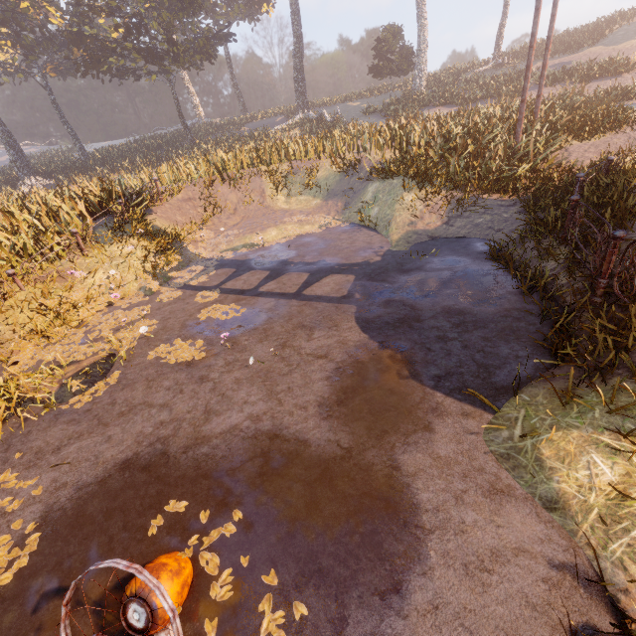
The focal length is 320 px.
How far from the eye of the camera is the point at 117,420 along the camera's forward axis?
4734mm

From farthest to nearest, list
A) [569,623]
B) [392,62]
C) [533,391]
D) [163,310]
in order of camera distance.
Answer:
1. [392,62]
2. [163,310]
3. [533,391]
4. [569,623]

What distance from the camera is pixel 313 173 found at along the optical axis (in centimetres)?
1429

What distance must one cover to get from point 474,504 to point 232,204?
14.1 m

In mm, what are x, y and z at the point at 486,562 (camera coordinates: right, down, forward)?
(1400, 2036, 2643)

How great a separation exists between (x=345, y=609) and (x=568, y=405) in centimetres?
300

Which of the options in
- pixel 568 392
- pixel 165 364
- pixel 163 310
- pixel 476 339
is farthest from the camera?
pixel 163 310

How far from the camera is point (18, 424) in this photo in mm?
4996

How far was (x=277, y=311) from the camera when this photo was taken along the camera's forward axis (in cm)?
683

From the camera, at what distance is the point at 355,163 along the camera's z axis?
13.2 metres

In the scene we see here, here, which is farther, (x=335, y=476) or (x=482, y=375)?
(x=482, y=375)

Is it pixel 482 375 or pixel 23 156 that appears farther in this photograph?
pixel 23 156

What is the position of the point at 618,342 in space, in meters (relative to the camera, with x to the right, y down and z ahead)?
(3.75, 0.30, 3.96)

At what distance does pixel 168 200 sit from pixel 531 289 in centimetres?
1276

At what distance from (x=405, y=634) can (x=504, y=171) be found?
38.2 ft

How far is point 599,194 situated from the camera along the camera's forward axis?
6535mm

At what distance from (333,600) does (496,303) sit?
5.19 meters

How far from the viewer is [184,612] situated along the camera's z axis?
2668mm

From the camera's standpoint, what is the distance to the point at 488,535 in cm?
281

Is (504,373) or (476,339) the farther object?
(476,339)

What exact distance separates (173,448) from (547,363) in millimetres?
5177

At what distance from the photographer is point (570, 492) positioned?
9.47 ft

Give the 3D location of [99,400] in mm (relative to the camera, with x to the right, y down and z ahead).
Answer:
(-3558, 1354, 5188)
